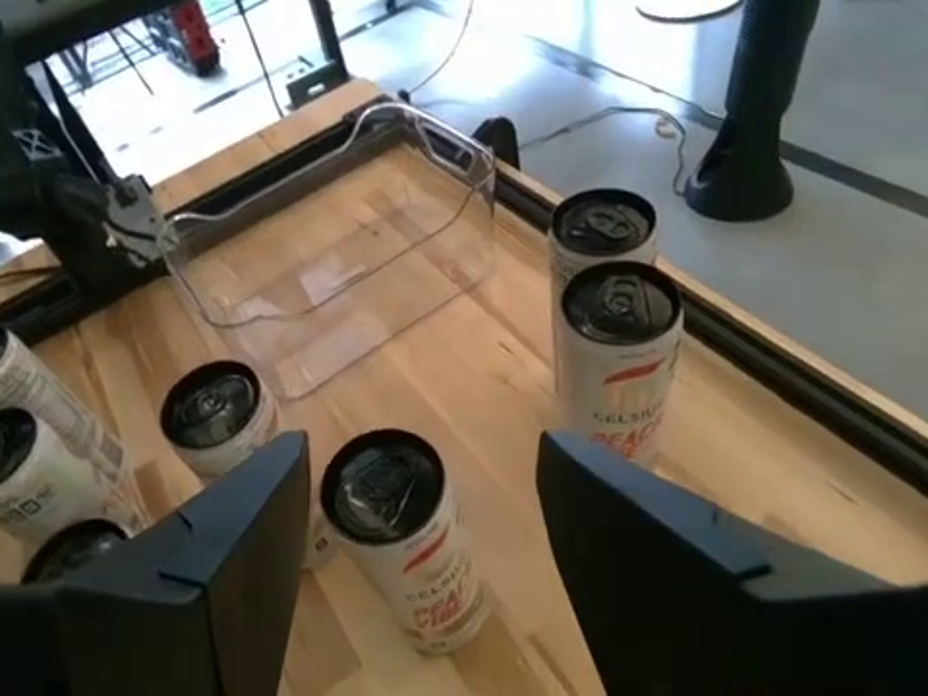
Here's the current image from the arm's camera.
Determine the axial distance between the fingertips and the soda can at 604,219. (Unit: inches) 10 in from the fingertips.
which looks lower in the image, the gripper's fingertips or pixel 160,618 In the image, pixel 160,618 appears lower than the gripper's fingertips.
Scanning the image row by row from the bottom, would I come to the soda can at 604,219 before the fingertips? No.
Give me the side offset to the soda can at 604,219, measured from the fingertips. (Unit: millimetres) 114 mm to the right or so.
